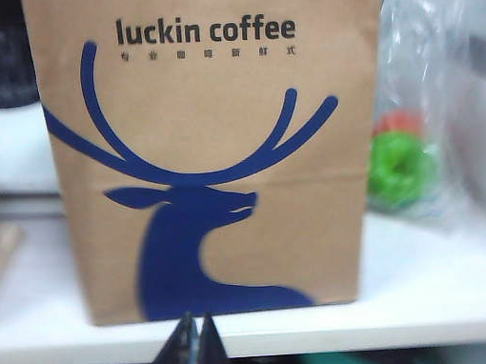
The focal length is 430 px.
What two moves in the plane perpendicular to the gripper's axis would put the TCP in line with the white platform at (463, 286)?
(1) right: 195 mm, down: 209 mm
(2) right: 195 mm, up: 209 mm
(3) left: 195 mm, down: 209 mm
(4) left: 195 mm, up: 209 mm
(1) right: 195 mm, down: 209 mm
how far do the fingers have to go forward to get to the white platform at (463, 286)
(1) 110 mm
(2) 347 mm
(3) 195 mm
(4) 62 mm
(3) 195 mm
